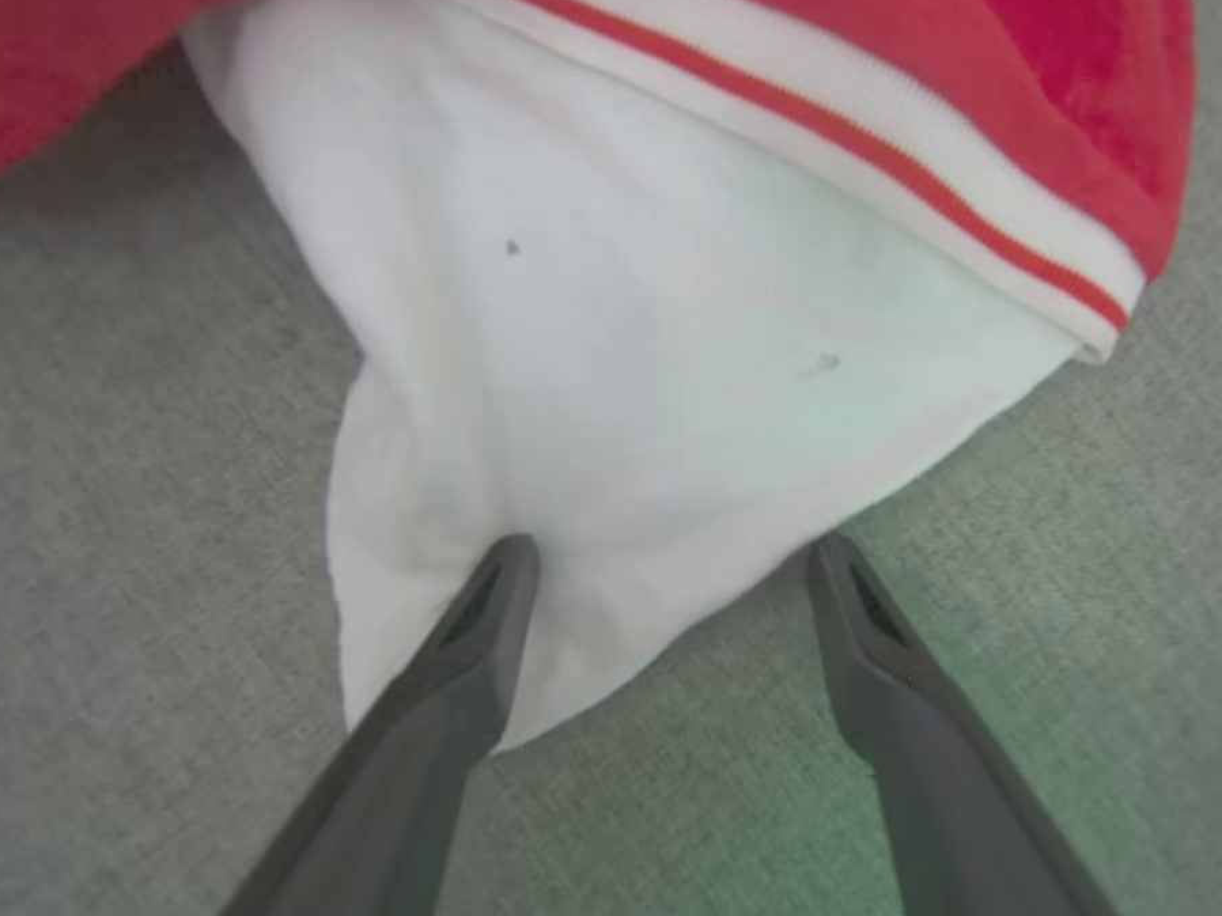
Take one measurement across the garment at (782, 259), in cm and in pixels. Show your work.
Real size ≈ 11.1 cm
Edges: (364, 360), (1119, 178)
Apparent size = √((1119 - 364)² + (360 - 178)²) = 777 px
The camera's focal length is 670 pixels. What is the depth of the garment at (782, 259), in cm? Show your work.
Distance = focal length · real size / apparent size = 670 · 11.1 / 777 = 9.6 cm
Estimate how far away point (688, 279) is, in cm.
9.5
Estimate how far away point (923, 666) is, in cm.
7.5
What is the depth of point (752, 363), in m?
0.095
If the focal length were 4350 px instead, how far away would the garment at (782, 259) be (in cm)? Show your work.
Distance = focal length · real size / apparent size = 4350 · 11.1 / 777 = 62.1 cm
